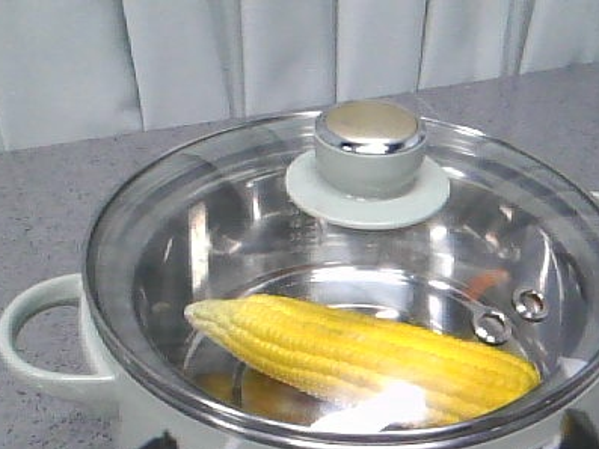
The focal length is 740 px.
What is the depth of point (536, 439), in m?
0.269
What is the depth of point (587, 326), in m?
0.305
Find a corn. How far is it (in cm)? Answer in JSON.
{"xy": [340, 354], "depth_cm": 33.9}
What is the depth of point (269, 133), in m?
0.399
